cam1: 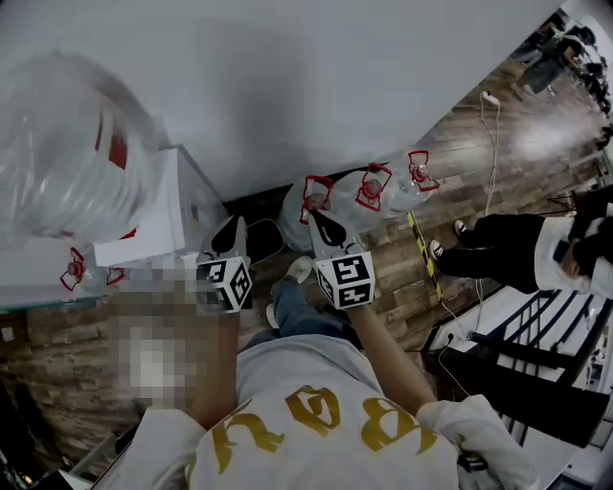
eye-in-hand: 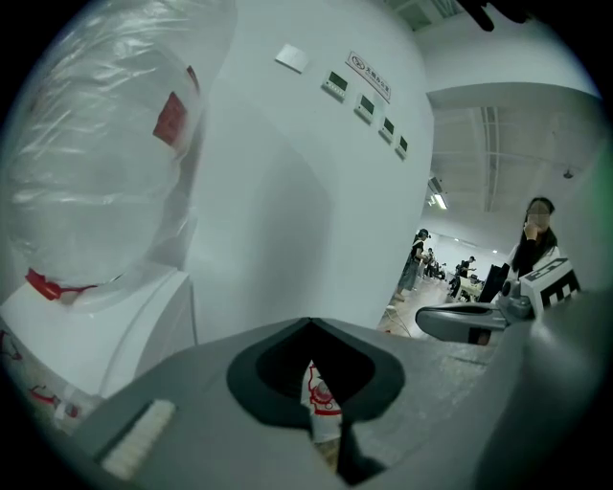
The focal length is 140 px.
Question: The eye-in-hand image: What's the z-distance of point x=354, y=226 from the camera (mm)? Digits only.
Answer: 473

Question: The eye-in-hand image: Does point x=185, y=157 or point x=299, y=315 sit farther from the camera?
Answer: point x=299, y=315

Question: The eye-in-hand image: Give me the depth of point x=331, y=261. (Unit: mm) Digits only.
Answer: 464

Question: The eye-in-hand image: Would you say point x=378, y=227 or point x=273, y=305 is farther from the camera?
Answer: point x=378, y=227

